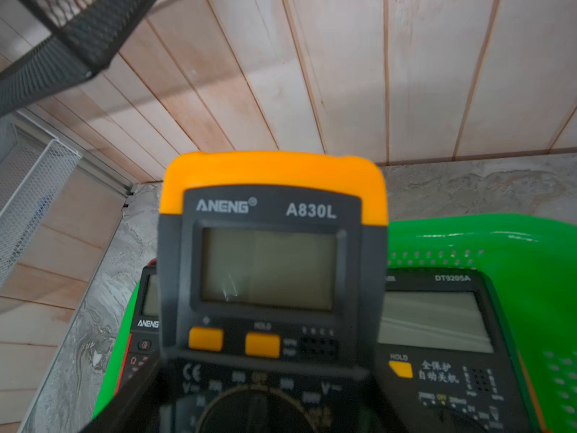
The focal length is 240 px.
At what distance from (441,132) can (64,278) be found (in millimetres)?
679

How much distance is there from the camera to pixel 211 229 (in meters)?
0.07

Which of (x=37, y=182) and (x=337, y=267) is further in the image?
(x=37, y=182)

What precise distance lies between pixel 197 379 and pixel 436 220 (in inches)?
6.87

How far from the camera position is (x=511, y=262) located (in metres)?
0.17

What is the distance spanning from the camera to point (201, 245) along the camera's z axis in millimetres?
66

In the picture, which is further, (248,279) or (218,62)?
(218,62)

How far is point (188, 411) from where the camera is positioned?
6.0 cm

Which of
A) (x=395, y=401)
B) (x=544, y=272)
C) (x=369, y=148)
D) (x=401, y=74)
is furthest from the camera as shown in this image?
(x=369, y=148)

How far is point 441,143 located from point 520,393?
235mm

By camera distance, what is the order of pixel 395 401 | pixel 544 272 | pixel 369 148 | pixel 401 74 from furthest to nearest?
pixel 369 148, pixel 401 74, pixel 544 272, pixel 395 401

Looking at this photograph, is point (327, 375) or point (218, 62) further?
point (218, 62)

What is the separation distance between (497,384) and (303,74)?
280mm

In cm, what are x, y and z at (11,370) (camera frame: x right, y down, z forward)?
(-49.4, 25.7, 38.1)

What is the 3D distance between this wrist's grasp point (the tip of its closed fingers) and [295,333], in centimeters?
3.8

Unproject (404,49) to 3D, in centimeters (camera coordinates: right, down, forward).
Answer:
(10.3, -14.1, 23.1)

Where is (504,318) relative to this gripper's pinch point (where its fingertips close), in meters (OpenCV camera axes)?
(0.142, 0.009, 0.071)

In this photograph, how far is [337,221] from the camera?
67 millimetres

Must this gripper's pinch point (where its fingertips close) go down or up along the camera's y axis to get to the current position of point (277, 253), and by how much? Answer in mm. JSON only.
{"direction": "up", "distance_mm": 40}

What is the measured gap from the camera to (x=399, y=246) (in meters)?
0.19

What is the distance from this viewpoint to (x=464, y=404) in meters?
0.14

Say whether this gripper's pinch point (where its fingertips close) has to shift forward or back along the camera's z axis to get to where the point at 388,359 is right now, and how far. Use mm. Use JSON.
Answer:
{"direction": "forward", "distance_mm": 69}

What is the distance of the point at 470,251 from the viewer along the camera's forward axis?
0.583 ft

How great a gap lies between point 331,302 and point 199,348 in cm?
3.8

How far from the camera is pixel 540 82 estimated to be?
0.762ft

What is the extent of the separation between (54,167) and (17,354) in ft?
1.07

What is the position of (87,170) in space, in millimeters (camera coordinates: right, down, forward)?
(-418, -88, 458)
